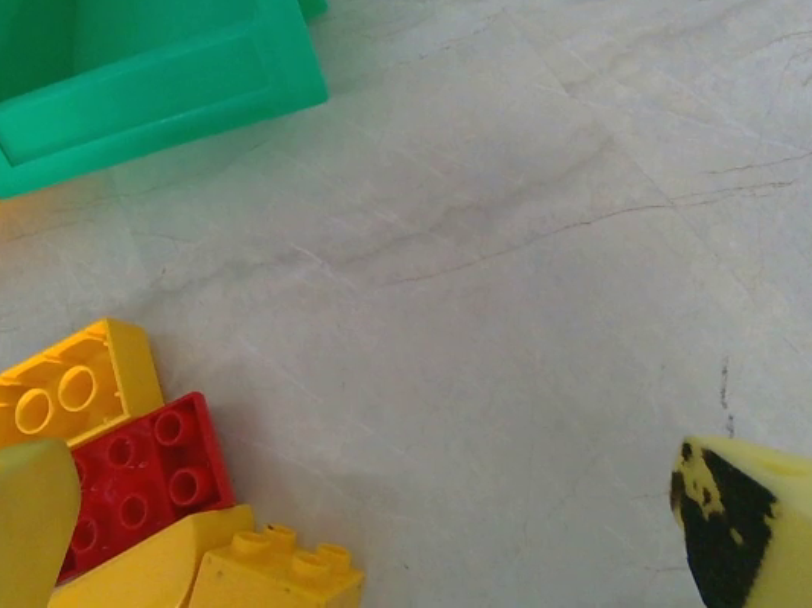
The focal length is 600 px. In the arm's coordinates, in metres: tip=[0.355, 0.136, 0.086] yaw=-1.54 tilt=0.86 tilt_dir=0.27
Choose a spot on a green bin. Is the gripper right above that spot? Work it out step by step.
Green bin: at (142, 105)
Spot straight below the gripper: (446, 473)
Offset right in the image ≈ -0.079 m
Offset up in the image ≈ 0.102 m
Image right, in the arm's axes = (cos(yaw), sin(yaw)) = (cos(-1.54), sin(-1.54)) = (0.031, -1.000)
Image up, in the arm's axes = (-sin(yaw), cos(yaw)) = (1.000, 0.031)
Move = offset right × image right + offset up × image up = -0.079 × (0.031, -1.000) + 0.102 × (1.000, 0.031) = (0.100, 0.082) m
Goal = tip + move = (0.355, 0.136) + (0.100, 0.082) = (0.455, 0.218) m
Length of the move = √(0.100² + 0.082²) = 0.129 m
Lined up (within 0.02 m)? 0.129 ≥ 0.02, so no
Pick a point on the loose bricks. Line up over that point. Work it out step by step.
Loose bricks: at (142, 465)
Spot straight below the gripper: (446, 473)
Offset right in the image ≈ -0.081 m
Offset up in the image ≈ 0.001 m
Image right, in the arm's axes = (cos(yaw), sin(yaw)) = (cos(-1.54), sin(-1.54)) = (0.031, -1.000)
Image up, in the arm's axes = (-sin(yaw), cos(yaw)) = (1.000, 0.031)
Move = offset right × image right + offset up × image up = -0.081 × (0.031, -1.000) + 0.001 × (1.000, 0.031) = (-0.002, 0.081) m
Goal = tip + move = (0.355, 0.136) + (-0.002, 0.081) = (0.353, 0.217) m
Length of the move = √((-0.002)² + 0.081²) = 0.081 m
Lined up before moving (within 0.02 m)? 0.081 ≥ 0.02, so no
